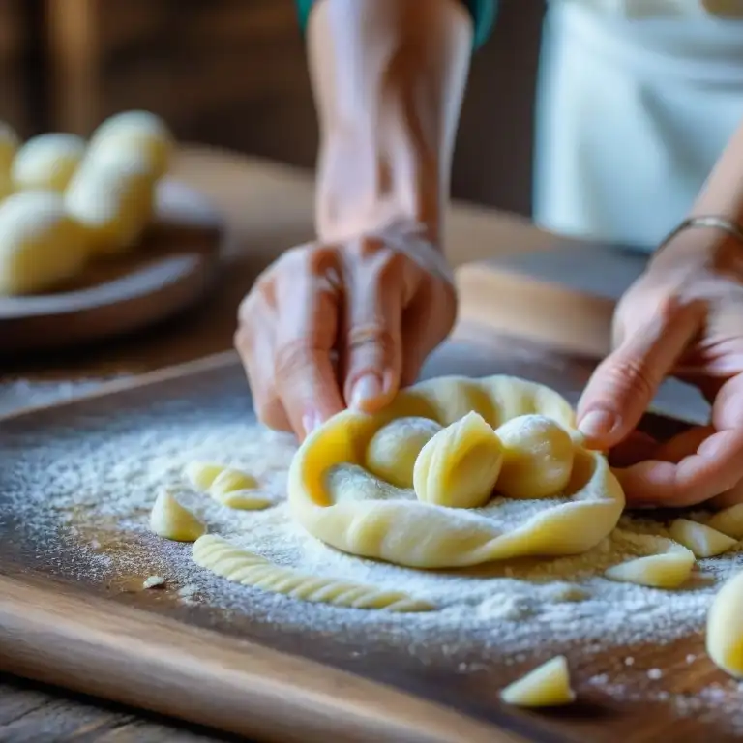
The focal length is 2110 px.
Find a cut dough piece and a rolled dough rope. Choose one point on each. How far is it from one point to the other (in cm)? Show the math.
Cut dough piece: pixel (430, 525), depth ≈ 82.0 cm
Rolled dough rope: pixel (295, 579), depth ≈ 81.0 cm
Offset across the image ≈ 5.5 cm
Depth offset = 82.0 − 81.0 = 1.0 cm
Straight-line distance = √(offset across the image² + depth offset²) = √(5.5² + 1.0²) = 5.6 cm
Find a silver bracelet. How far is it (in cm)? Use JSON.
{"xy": [741, 237], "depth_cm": 97.1}
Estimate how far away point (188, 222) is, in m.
1.262
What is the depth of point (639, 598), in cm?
81.2
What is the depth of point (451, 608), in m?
0.800
